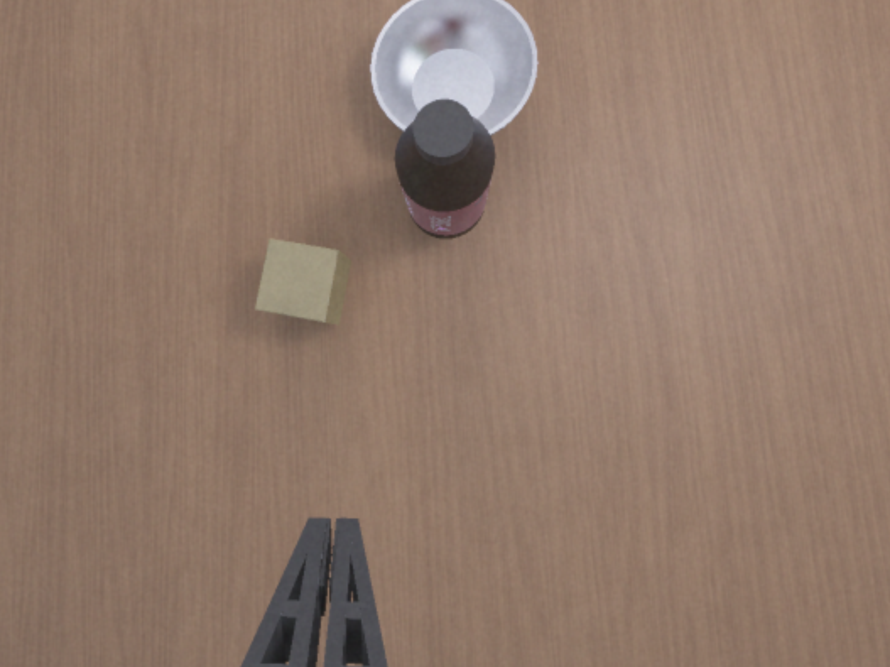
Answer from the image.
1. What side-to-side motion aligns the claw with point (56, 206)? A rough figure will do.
263 millimetres to the left
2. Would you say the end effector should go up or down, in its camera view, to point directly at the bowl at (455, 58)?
up
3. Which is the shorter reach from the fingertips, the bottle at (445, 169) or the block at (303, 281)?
the bottle
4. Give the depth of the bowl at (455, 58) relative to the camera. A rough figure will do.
~428 millimetres
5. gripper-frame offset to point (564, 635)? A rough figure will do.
130 millimetres to the right, then 285 millimetres down, then 143 millimetres forward
